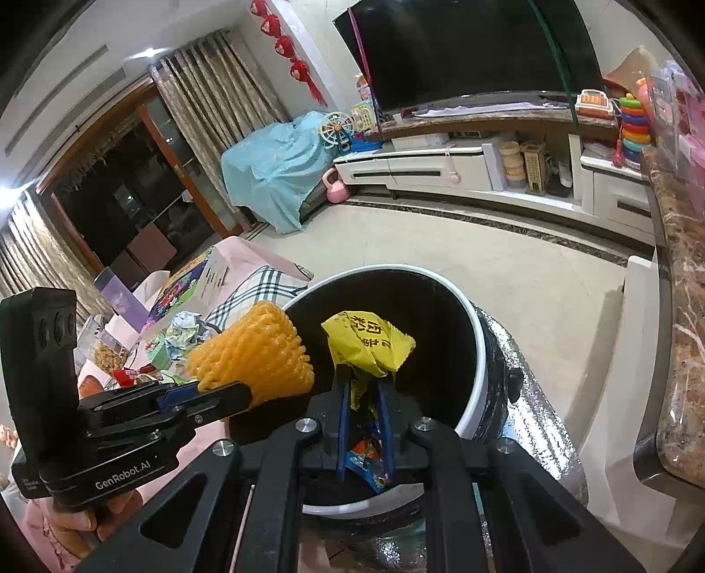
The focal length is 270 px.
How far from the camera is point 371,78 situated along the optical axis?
1053 millimetres

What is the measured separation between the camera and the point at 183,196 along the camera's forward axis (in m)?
3.039

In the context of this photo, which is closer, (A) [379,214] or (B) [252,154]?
(A) [379,214]

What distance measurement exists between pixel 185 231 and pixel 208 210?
130.3 centimetres

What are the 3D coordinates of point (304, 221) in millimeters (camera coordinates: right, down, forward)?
(-399, -603, 1930)

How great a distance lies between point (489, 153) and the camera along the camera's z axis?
0.867 metres

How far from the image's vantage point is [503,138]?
2.763ft

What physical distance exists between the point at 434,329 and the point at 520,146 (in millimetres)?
1041

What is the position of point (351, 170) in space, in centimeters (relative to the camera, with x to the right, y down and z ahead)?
(-4.7, -86.9, 164.2)

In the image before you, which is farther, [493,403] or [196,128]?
[196,128]

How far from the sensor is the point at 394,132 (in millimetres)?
1176

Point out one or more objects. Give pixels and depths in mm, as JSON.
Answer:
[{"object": "yellow wrapper", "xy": [368, 342], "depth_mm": 114}]

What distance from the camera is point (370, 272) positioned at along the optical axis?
240 mm

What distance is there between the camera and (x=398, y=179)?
4.513 feet

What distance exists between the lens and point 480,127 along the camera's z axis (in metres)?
0.825

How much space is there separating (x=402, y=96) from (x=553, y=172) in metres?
0.837

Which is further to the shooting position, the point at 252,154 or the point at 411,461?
the point at 252,154

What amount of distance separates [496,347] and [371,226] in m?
1.377
